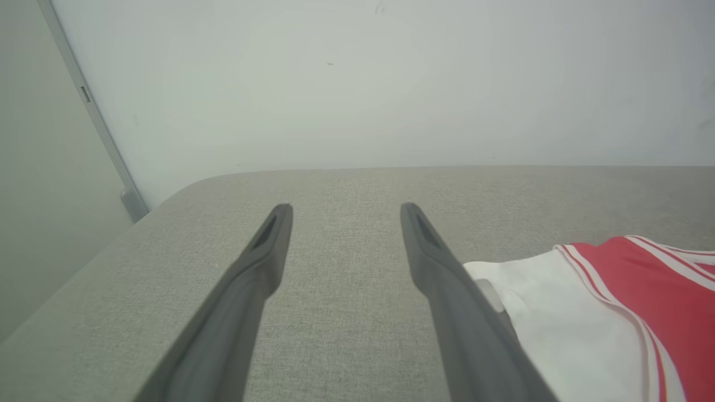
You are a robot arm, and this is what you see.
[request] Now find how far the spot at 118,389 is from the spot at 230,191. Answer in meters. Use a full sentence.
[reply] The actual distance between the spot at 230,191 and the spot at 118,389 is close to 0.298 meters.
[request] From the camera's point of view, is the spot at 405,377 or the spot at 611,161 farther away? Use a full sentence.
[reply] Of the spot at 611,161 and the spot at 405,377, the one sitting further away is the spot at 611,161.
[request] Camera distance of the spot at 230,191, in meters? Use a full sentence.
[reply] Relative to the camera, the spot at 230,191 sits at a depth of 0.446 meters.
